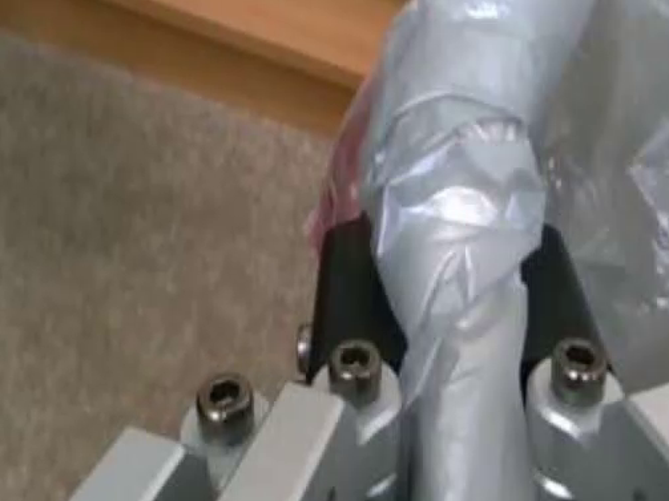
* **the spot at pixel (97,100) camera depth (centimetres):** 45
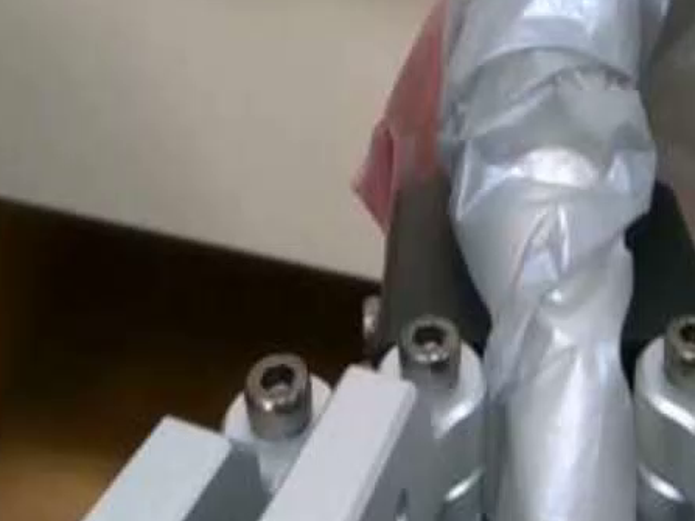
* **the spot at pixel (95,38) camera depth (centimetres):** 30
